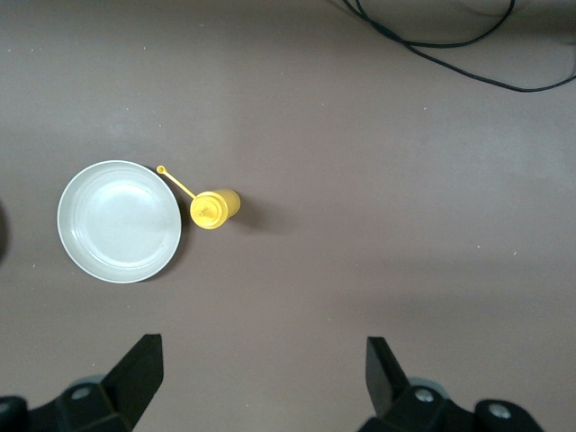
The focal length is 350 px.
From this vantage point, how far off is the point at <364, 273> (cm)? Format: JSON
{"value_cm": 59.0}
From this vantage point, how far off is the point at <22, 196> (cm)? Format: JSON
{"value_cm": 57.4}
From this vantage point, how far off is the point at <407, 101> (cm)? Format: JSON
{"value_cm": 56.5}
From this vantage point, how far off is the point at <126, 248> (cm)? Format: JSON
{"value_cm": 57.7}
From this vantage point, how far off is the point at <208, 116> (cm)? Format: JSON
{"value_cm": 56.3}
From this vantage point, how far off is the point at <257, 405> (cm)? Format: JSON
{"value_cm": 61.2}
